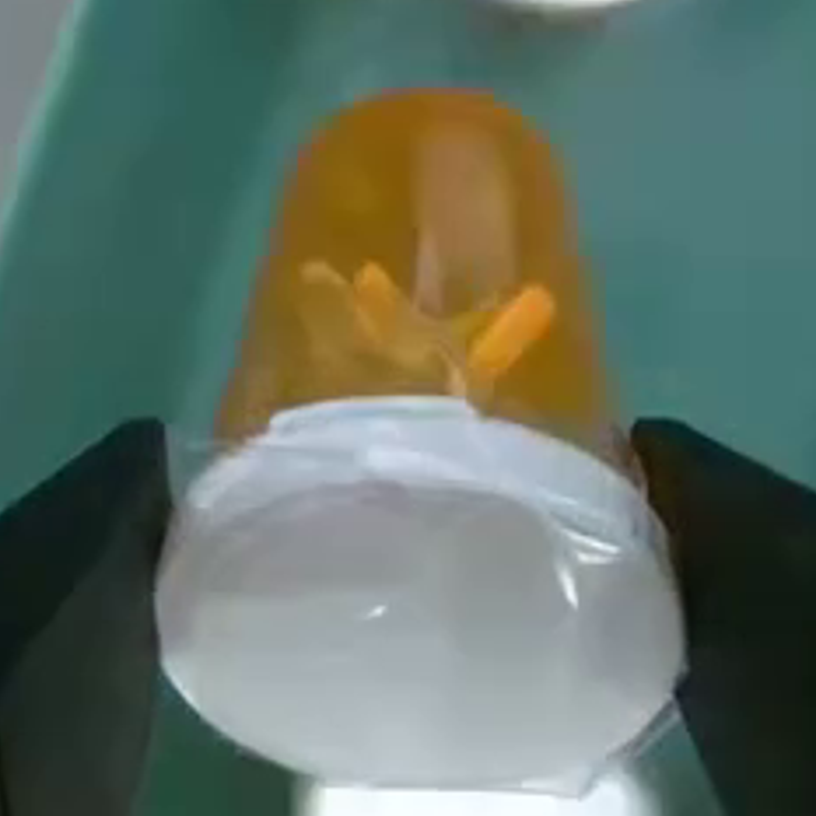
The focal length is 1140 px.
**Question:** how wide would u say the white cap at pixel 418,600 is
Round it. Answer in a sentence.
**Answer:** The estimated width of the white cap at pixel 418,600 is 4 centimeters.

